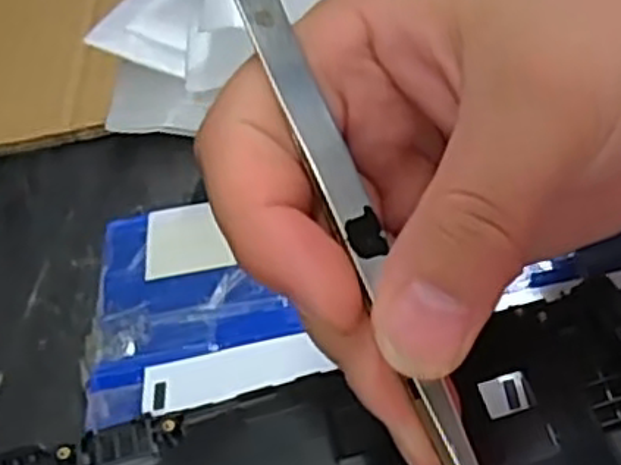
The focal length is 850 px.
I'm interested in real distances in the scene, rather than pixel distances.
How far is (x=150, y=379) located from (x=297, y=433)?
9.6cm

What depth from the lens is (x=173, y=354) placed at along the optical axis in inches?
10.46

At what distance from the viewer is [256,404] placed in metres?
0.180

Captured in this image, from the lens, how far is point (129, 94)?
0.331 m

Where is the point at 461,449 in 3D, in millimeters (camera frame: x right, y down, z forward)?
(25, 36, 139)

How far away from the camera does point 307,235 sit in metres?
0.145

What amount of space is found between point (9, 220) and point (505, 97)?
0.231 metres

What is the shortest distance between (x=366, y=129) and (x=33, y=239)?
185 millimetres

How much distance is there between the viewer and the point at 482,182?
13.6 cm

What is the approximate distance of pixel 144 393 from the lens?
0.258 m

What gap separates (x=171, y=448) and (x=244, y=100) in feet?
0.231

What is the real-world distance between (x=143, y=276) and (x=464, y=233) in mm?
172

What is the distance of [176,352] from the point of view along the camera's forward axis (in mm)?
266

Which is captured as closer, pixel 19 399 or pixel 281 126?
pixel 281 126

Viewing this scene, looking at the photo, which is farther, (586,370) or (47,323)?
(47,323)

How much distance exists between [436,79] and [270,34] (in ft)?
0.101

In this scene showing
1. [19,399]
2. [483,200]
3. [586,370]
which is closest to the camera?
[483,200]

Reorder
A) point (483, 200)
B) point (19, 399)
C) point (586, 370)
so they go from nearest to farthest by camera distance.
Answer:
point (483, 200) < point (586, 370) < point (19, 399)

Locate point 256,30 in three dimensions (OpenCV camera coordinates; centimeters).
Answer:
(-0.9, -3.6, 15.7)

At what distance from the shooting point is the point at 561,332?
17.8 cm

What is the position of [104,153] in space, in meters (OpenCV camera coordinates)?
(-0.075, -0.030, 0.341)

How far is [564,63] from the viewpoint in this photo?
0.140 meters
